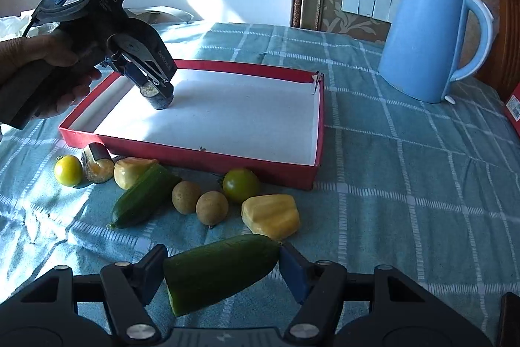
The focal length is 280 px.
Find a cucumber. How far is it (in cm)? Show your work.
Location: (144, 194)
Edge pixels: (115, 227), (171, 172)
Size in the image = √((171 − 115)² + (227 − 172)²) = 78 px
Physical size ≈ 7.4 cm
Distance from the camera = focal length × physical size ÷ size in the image = 280 × 7.4 ÷ 78 = 26.6 cm
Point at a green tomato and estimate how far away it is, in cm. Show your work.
Location: (241, 185)
Edge pixels: (223, 193), (255, 176)
Size in the image = √((255 − 223)² + (193 − 176)²) = 36 px
Physical size ≈ 3.4 cm
Distance from the camera = focal length × physical size ÷ size in the image = 280 × 3.4 ÷ 36 = 26.4 cm
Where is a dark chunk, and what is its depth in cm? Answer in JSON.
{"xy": [98, 163], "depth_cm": 27.5}
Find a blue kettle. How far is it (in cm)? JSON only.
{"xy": [427, 35], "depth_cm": 32.6}
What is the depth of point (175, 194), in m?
0.255
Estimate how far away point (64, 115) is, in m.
0.382
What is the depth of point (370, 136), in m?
0.330
